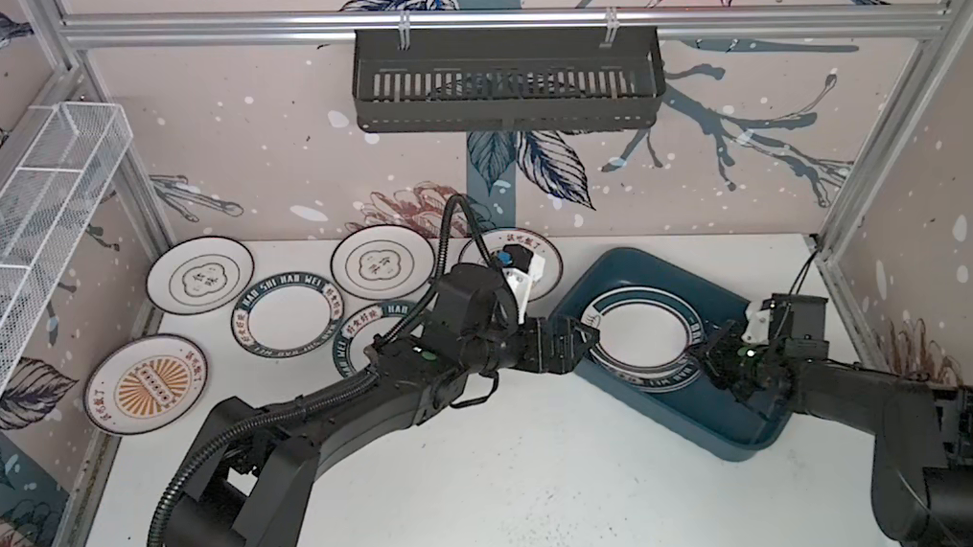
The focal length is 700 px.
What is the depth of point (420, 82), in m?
0.952
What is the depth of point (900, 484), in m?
0.535
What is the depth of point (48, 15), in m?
0.909
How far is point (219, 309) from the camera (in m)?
1.127
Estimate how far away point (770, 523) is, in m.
0.904
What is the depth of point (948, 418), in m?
0.572
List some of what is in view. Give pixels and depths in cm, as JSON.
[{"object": "aluminium horizontal frame bar", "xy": [71, 23], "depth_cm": 93.5}, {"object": "black hanging wire basket", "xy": [403, 80], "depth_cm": 95.3}]
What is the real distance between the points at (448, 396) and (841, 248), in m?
0.899
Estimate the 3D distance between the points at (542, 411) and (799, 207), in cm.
60.9
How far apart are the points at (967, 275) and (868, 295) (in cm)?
24.1
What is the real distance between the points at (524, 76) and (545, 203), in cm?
22.7
